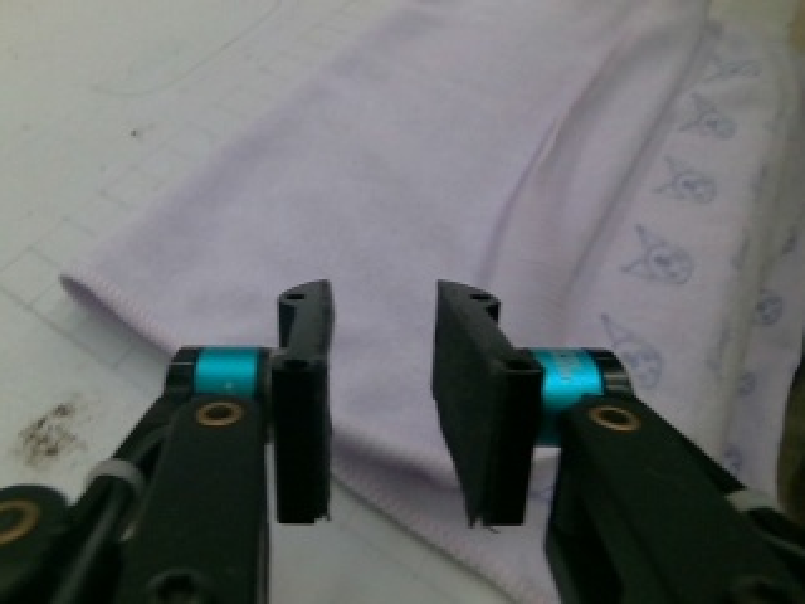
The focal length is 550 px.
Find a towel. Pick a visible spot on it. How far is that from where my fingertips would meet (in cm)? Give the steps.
Where the fingertips would meet: pixel (379, 332), depth ≈ 11.2 cm
Towel: pixel (557, 152), depth ≈ 24.6 cm
Ahead = object depth - fingertip depth = 24.6 - 11.2 = 13.4 cm
Right of the fingertips ≈ 9.3 cm
Down from the fingertips ≈ -7.4 cm
Straight-line distance = √(ahead² + right² + down²) = √(13.4² + 9.3² + (-7.4)²) = 17.9 cm
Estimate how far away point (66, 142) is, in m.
0.262
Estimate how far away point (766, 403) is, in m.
0.204
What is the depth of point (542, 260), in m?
0.209
